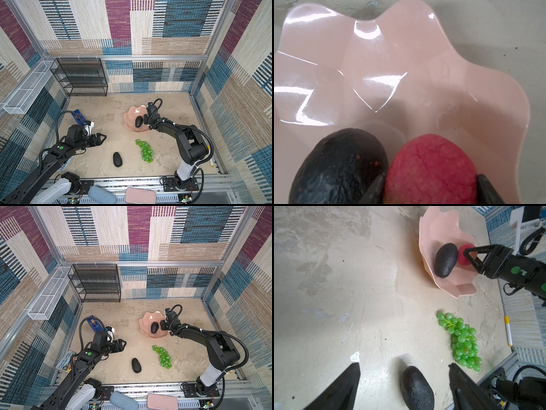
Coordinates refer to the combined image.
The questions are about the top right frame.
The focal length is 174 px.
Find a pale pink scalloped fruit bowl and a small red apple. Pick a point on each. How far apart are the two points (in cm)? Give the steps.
Pale pink scalloped fruit bowl: at (400, 56), depth ≈ 17.3 cm
Small red apple: at (431, 150), depth ≈ 9.3 cm
Difference across the image ≈ 6.8 cm
Depth difference = 17.3 − 9.3 = 8.0 cm
Distance = √(difference across the image² + depth difference²) = √(6.8² + 8.0²) = 10.5 cm
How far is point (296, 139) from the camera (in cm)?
16.9
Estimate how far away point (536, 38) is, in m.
0.195
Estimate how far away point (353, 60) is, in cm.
18.1
